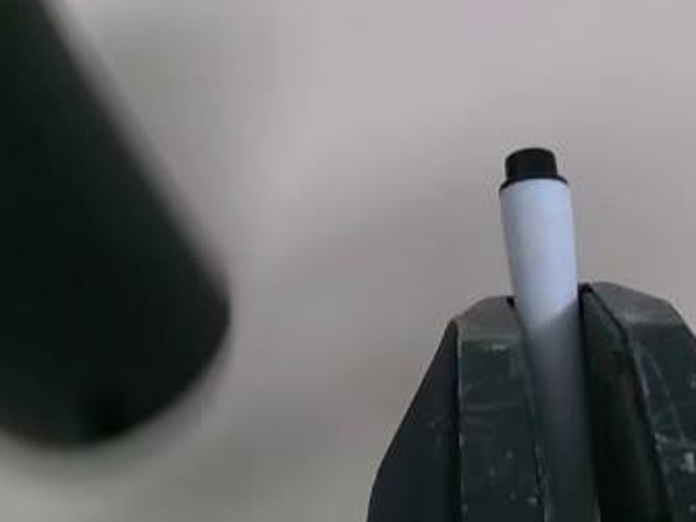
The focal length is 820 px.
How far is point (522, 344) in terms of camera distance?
7.9cm

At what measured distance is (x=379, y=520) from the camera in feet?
0.215

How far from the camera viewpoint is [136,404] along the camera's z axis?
0.536ft

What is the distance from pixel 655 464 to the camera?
0.063 metres

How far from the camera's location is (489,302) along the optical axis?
0.319 feet

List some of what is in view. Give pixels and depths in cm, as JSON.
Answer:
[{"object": "marker", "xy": [537, 246], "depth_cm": 9.5}]
